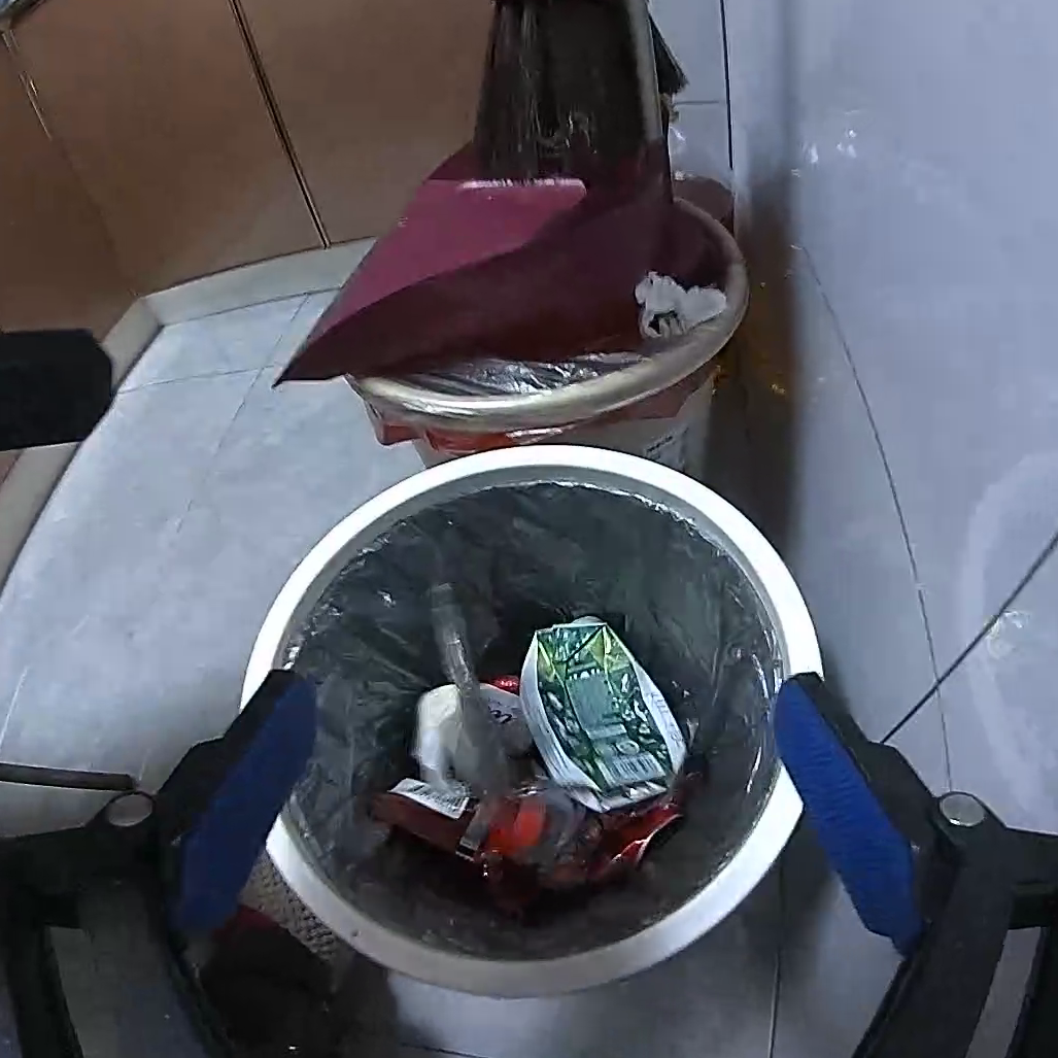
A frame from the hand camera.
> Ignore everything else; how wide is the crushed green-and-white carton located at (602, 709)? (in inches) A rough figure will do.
3 inches
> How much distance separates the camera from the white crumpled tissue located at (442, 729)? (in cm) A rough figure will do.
33 centimetres
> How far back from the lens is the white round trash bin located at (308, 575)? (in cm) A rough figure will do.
30 centimetres
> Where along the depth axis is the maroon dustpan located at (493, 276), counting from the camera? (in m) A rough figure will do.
0.30 metres
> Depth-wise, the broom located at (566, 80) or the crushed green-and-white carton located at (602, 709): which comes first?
the broom
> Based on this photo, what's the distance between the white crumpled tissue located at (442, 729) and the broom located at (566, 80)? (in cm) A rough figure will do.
33 centimetres
